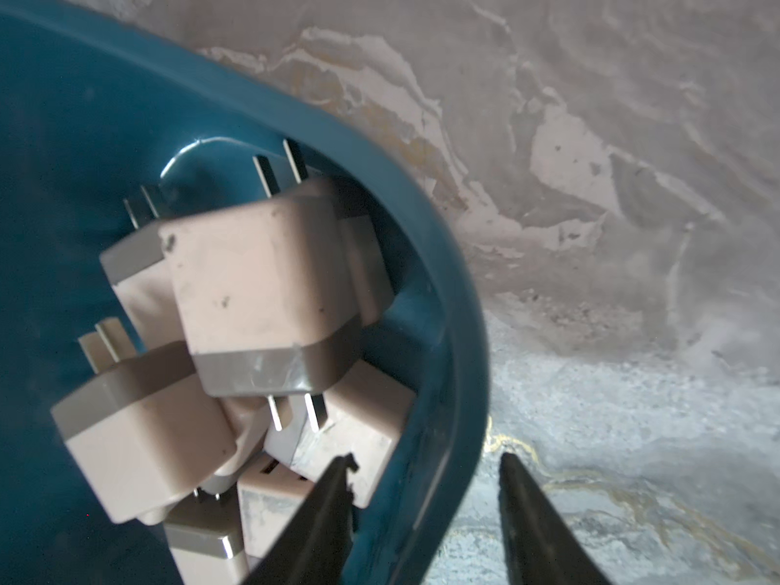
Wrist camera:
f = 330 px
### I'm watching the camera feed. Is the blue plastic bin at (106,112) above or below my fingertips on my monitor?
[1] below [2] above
2

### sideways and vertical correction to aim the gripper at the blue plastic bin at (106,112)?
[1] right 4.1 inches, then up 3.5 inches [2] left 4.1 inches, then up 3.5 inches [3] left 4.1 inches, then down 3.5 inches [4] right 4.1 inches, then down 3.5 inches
2

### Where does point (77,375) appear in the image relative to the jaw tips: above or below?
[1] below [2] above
2

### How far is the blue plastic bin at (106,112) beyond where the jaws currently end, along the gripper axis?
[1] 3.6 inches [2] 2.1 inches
2

